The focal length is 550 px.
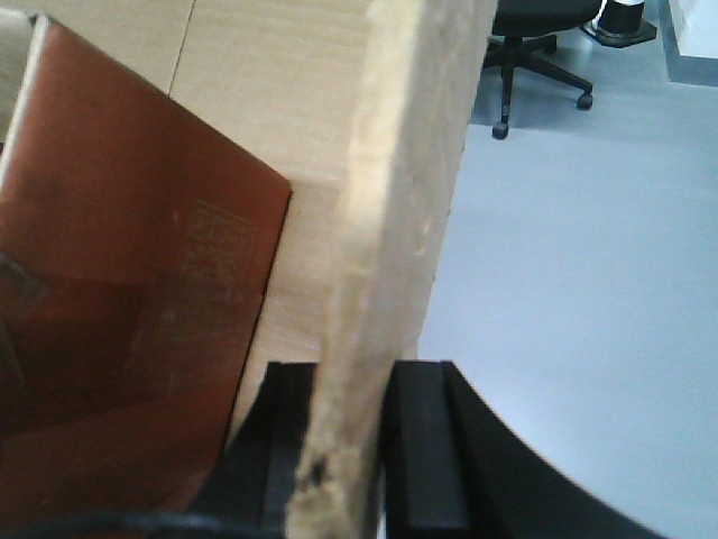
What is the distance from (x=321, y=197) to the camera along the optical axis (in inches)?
10.93

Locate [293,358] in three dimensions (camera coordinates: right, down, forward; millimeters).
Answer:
(-32, 53, 269)

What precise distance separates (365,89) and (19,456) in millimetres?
165

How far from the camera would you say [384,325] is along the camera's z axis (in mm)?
97

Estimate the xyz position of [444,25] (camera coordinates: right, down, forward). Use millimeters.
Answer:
(16, -41, 101)

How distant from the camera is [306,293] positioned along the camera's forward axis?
0.27m

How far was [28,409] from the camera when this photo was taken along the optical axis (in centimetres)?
17.1

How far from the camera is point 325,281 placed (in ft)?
0.89

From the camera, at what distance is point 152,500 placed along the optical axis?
0.25 metres

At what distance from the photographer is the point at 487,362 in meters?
1.06

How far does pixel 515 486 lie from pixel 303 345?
0.21 m

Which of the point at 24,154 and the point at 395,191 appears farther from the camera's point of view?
the point at 24,154

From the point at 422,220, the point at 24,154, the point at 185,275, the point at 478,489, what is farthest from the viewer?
the point at 185,275

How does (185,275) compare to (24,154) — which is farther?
(185,275)

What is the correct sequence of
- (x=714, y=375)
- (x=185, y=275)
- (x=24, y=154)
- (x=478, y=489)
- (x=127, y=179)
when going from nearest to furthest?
(x=478, y=489) < (x=24, y=154) < (x=127, y=179) < (x=185, y=275) < (x=714, y=375)

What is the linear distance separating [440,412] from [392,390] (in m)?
0.01

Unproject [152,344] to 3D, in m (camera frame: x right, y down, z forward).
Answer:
(-0.084, 0.038, 0.227)

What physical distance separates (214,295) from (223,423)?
0.07 meters

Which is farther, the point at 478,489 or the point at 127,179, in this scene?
the point at 127,179

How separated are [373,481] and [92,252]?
13.1cm

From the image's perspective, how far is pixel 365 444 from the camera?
0.278 feet

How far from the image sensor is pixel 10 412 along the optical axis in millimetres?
166

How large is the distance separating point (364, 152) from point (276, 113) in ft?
0.70
